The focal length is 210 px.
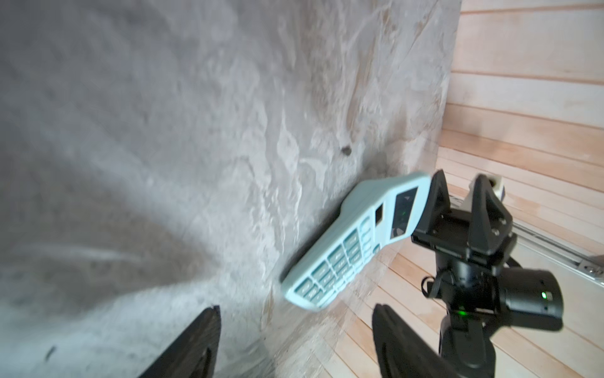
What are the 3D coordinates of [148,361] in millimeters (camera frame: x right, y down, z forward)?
(-71, 75, 100)

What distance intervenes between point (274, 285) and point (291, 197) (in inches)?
2.87

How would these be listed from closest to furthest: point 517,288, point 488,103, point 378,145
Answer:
1. point 378,145
2. point 517,288
3. point 488,103

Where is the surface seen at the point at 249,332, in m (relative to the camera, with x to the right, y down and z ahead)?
(-0.037, 0.101, 0.164)

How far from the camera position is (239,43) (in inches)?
2.63

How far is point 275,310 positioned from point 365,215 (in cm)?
10.7

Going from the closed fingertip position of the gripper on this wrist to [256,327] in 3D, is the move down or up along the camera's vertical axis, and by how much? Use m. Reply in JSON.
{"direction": "down", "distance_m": 0.050}

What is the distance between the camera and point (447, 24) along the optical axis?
16.9 cm

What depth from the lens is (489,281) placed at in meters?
0.282

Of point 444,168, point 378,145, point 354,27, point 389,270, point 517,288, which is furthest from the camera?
point 389,270

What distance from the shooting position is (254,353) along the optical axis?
0.192 m

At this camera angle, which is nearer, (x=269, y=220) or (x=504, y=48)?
(x=269, y=220)

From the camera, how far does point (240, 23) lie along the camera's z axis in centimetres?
6.5

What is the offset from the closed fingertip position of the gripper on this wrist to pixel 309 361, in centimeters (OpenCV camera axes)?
(2.4, 25.4, 31.6)

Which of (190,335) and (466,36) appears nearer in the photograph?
(190,335)

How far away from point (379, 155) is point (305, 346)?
11.68 inches

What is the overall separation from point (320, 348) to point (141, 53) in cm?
50.6

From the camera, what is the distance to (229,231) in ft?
0.330

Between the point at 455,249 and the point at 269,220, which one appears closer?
the point at 269,220

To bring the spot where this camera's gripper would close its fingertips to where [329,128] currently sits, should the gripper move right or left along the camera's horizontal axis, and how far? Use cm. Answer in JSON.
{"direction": "right", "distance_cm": 1.8}

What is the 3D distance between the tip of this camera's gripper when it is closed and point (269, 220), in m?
0.046

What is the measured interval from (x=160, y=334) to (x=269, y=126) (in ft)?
0.336

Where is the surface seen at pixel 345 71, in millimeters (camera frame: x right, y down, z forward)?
(25, -58, 108)

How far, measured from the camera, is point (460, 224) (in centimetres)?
27.4

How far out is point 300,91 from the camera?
9.3cm

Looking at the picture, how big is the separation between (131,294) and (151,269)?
0.035ft

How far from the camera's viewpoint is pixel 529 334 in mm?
519
